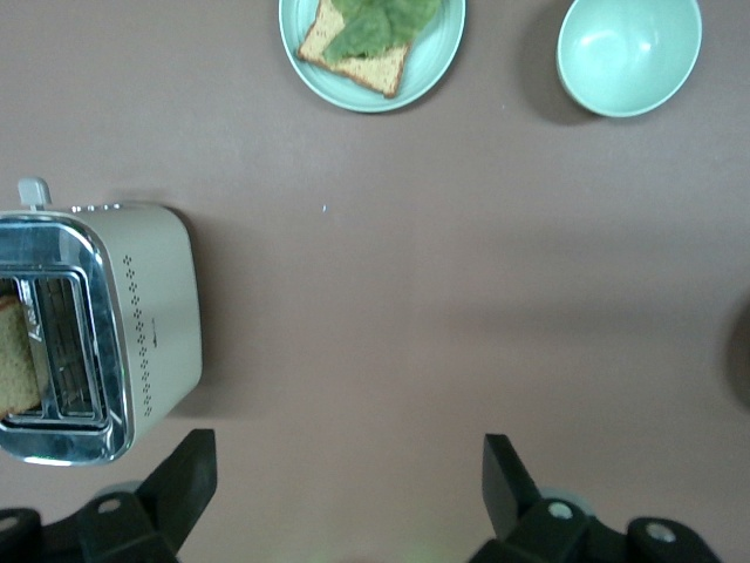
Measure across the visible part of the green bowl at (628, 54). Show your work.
Physical span ≈ 13.7 cm
Edges: (557, 59), (696, 59)
Span in the image = 696 - 557 = 139 px
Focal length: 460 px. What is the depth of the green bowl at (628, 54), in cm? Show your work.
Depth = focal length × physical span / span in the image = 460 × 13.7 / 139 = 45.3 cm
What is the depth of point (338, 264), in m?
0.561
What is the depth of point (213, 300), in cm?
58.3
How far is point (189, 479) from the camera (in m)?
0.131
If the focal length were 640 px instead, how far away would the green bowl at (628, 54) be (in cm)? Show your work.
Depth = focal length × physical span / span in the image = 640 × 13.7 / 139 = 63.1 cm
